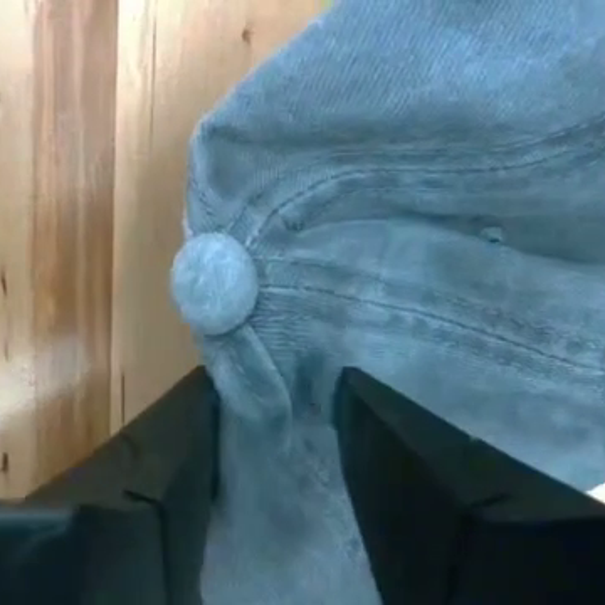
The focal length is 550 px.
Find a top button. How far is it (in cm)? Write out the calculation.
Pixel: (212, 281)
Edge pixels: (192, 237), (236, 326)
Span in pixels = sqrt((236 - 192)**2 + (326 - 237)**2) = 99 px
Actual span ~ 1.8 cm
Depth = focal length * actual span / span in pixels = 550 * 1.8 / 99 = 10.0 cm
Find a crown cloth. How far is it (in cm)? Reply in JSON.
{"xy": [278, 441], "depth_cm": 10.0}
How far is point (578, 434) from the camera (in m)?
0.12
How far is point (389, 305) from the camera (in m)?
0.10
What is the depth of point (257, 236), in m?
0.10
